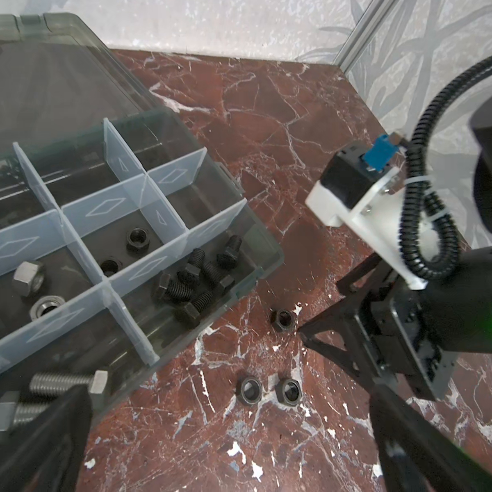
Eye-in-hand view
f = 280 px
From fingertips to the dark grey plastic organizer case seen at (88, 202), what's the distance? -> roughly 18.5 centimeters
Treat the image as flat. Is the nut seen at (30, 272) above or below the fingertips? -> above
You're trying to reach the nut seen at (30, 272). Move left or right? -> left
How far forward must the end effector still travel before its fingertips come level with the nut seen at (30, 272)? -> roughly 11.5 centimeters
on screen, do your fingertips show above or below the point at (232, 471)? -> above
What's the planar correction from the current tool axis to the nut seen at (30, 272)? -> left 14.7 centimeters, down 2.1 centimeters
